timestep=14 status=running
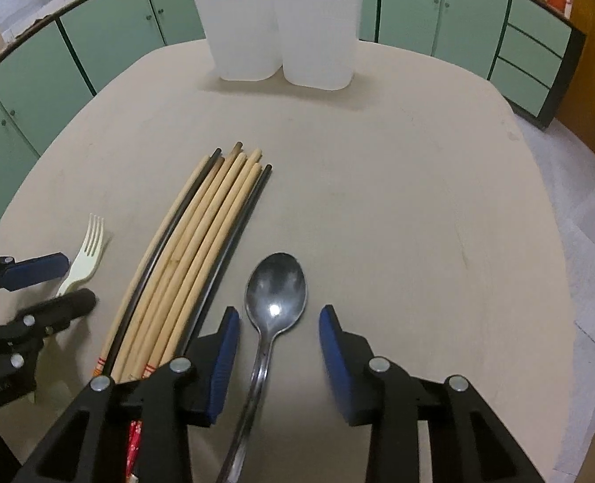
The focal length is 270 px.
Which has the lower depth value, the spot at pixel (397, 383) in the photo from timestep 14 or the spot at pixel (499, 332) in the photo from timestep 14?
spot at pixel (397, 383) in the photo from timestep 14
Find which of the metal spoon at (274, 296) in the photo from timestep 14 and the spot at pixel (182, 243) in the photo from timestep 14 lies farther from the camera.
spot at pixel (182, 243) in the photo from timestep 14
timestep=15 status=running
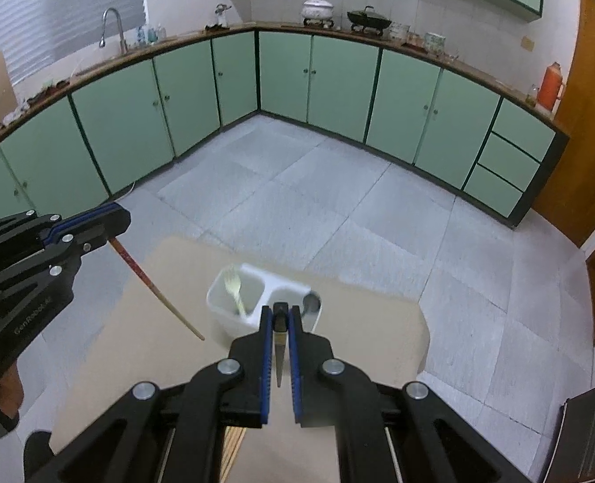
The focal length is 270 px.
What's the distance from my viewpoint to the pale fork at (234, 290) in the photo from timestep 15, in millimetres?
395
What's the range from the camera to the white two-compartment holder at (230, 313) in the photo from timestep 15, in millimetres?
344
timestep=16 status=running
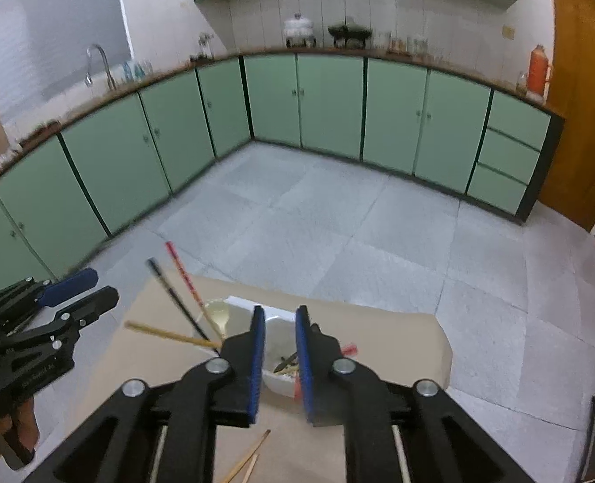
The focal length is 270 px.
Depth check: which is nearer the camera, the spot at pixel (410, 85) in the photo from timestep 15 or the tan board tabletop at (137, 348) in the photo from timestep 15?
tan board tabletop at (137, 348) in the photo from timestep 15
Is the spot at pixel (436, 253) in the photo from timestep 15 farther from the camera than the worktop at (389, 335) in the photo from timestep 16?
Yep.
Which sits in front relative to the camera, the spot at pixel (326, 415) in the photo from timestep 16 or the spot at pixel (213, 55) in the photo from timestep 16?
spot at pixel (326, 415) in the photo from timestep 16
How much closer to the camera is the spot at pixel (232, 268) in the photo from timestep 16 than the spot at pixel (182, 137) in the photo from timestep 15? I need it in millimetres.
352
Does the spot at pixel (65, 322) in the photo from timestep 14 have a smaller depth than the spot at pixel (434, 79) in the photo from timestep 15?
Yep.
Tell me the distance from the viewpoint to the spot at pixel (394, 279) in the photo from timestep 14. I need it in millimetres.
132
